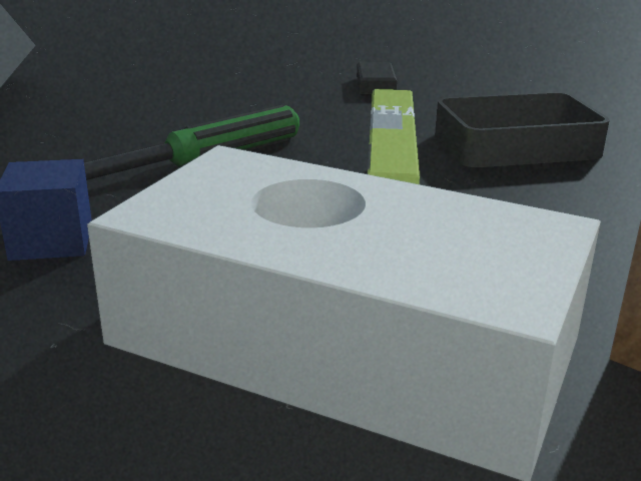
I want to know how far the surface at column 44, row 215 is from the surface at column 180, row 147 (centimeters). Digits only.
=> 7.8
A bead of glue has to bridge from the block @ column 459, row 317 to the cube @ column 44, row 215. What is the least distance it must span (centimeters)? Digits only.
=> 3.7
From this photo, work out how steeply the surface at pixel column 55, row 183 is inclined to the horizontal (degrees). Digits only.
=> 1
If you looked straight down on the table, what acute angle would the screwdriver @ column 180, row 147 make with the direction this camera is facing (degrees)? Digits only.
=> 51
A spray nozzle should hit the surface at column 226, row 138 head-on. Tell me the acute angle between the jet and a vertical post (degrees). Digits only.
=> 66
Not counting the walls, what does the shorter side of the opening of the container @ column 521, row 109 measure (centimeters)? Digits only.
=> 4.0
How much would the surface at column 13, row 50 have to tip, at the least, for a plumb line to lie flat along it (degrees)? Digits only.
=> 34
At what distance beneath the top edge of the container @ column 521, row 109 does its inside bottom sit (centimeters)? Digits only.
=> 1.4
